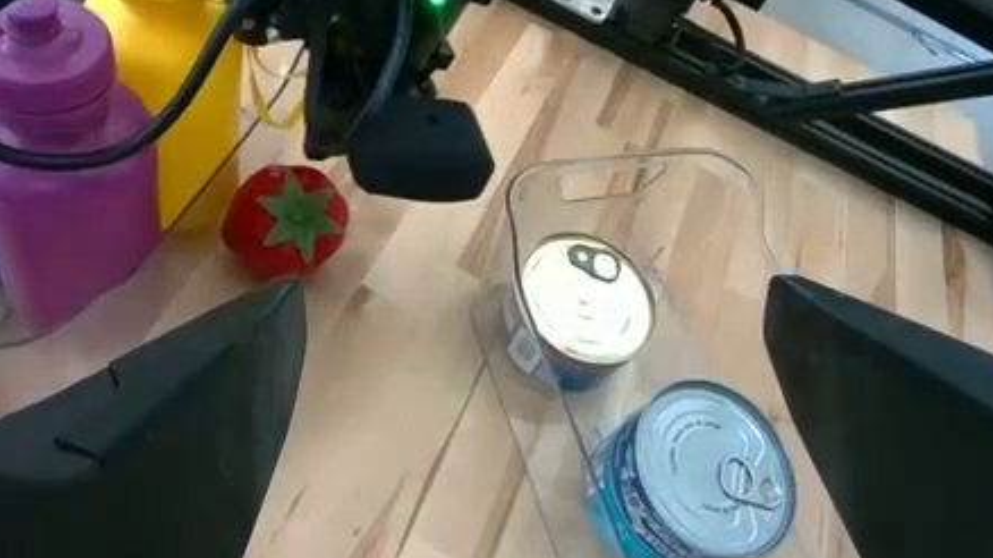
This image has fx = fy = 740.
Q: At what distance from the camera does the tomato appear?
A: 387 millimetres
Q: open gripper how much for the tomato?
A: 64 millimetres
